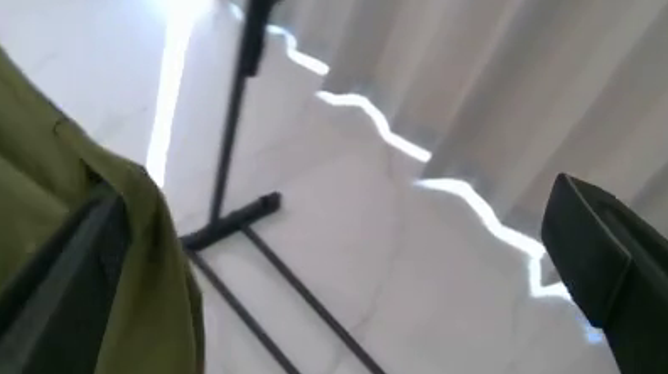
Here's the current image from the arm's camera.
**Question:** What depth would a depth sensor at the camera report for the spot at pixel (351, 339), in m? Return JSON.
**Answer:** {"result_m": 1.13}

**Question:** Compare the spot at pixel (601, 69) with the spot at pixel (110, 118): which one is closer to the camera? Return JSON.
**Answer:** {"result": "spot at pixel (601, 69)"}

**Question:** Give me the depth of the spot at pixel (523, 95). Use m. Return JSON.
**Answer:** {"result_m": 1.30}

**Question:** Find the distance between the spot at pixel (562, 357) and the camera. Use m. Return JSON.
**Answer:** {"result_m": 1.26}

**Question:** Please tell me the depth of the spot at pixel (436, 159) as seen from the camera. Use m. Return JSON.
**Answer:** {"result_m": 1.49}

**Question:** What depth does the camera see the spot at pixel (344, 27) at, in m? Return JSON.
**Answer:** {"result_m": 1.54}

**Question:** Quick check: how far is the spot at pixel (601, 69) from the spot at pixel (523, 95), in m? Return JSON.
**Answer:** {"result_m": 0.19}

